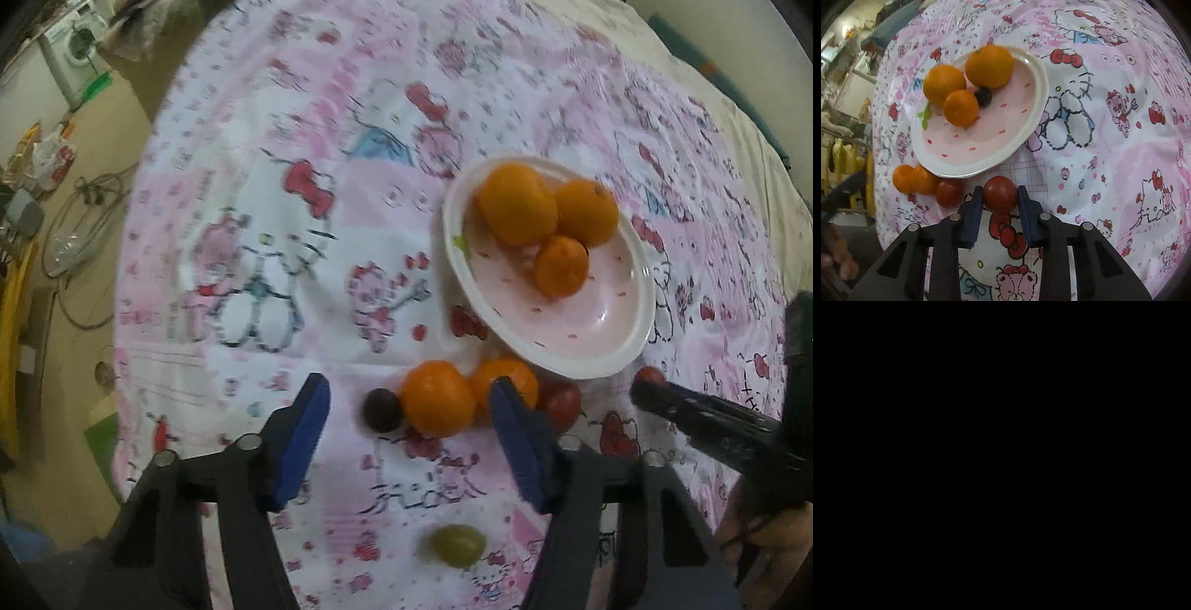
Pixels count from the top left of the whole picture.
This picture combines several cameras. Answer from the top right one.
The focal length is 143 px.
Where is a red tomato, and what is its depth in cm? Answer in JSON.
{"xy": [1000, 194], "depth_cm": 10.3}
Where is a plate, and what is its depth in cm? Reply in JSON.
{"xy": [1036, 97], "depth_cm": 13.2}
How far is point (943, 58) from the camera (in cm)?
22.3
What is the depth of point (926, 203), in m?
0.18
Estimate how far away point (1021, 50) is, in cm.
14.8
